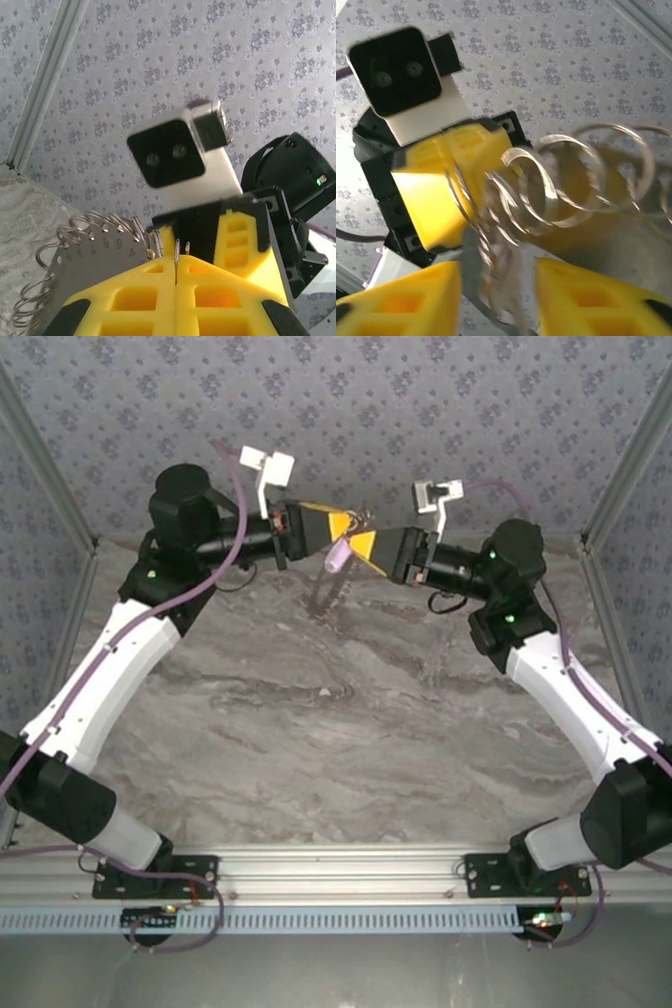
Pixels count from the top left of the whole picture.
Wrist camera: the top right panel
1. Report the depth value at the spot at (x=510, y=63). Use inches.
27.0 inches.
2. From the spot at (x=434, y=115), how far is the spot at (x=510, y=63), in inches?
22.5 inches.
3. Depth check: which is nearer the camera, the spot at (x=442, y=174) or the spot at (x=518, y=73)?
The spot at (x=442, y=174).
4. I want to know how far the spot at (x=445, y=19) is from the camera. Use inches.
26.1 inches.
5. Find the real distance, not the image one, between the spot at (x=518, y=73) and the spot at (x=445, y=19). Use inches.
8.7 inches.
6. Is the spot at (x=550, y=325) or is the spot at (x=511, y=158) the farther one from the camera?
The spot at (x=511, y=158).
